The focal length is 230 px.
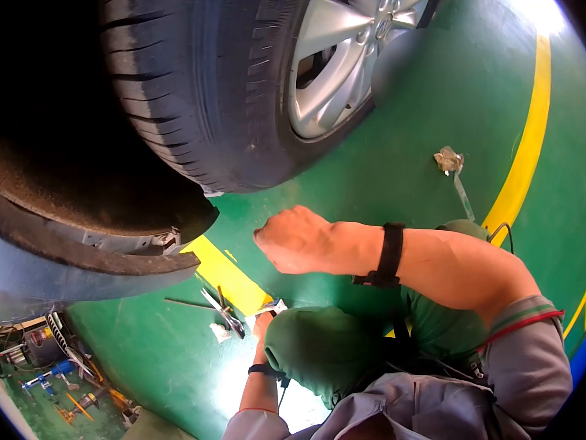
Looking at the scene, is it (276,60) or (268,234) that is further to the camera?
(268,234)

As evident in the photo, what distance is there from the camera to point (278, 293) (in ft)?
2.187

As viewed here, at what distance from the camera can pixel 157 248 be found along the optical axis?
0.878 ft

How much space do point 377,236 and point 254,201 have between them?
475 mm

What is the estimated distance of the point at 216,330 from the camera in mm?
676

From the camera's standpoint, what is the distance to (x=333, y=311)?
0.366 meters

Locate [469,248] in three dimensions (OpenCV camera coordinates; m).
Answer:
(0.184, 0.032, 0.180)

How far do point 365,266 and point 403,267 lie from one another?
40 mm

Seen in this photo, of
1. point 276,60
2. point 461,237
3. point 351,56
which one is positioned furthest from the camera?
point 351,56

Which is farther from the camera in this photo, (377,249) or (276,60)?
(377,249)

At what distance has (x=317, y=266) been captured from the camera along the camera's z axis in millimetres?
255

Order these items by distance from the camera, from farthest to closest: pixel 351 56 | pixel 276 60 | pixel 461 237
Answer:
pixel 351 56
pixel 461 237
pixel 276 60

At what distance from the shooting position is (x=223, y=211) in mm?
668

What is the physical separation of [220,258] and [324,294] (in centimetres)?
34.1

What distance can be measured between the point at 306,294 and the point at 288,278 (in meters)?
0.076

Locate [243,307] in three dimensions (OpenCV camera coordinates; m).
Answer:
(-0.159, 0.290, 0.691)

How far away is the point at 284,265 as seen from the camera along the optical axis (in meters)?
0.277

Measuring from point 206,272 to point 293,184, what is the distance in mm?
410

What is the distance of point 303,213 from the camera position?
0.966ft

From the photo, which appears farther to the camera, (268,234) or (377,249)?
(268,234)

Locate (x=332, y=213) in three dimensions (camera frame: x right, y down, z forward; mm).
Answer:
(108, -18, 602)

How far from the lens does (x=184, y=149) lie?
0.141 metres

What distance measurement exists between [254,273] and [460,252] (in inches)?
23.18
